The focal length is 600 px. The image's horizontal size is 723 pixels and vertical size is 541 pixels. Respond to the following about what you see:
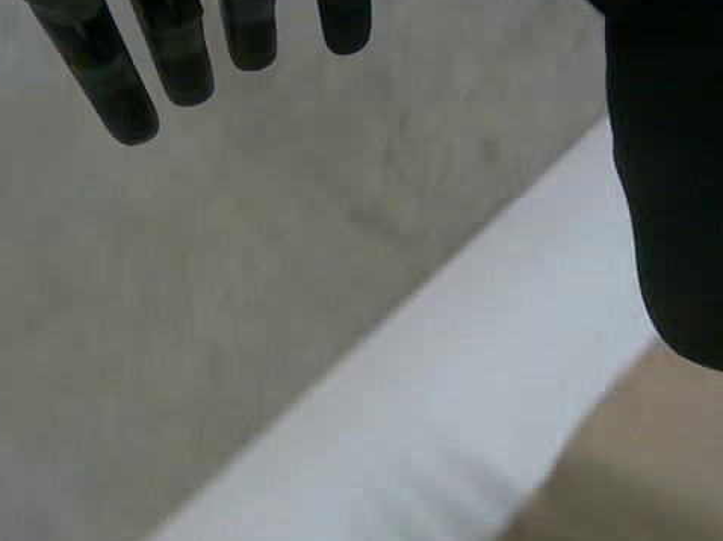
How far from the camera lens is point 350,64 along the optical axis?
679 millimetres

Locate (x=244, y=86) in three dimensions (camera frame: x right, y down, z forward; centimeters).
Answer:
(-12.7, -19.9, 64.4)

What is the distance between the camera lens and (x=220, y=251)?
2.119 ft

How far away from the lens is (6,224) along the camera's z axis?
0.579 m

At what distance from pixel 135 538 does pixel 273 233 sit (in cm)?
36.1

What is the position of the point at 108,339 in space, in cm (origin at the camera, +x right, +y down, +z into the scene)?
(-26.3, 7.2, 61.5)

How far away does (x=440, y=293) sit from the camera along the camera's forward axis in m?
0.681

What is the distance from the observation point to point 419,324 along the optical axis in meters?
0.654

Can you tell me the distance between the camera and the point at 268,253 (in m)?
0.663

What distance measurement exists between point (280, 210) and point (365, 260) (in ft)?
0.377

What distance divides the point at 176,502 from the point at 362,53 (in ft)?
1.783

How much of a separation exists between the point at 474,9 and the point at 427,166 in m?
0.204

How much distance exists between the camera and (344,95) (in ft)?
2.231

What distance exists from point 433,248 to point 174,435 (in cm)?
36.6

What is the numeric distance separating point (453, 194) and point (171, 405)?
1.340 ft

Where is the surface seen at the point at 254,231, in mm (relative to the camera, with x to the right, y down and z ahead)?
(-117, -42, 657)

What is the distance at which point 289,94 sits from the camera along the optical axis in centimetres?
66.0

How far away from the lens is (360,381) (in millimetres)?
634
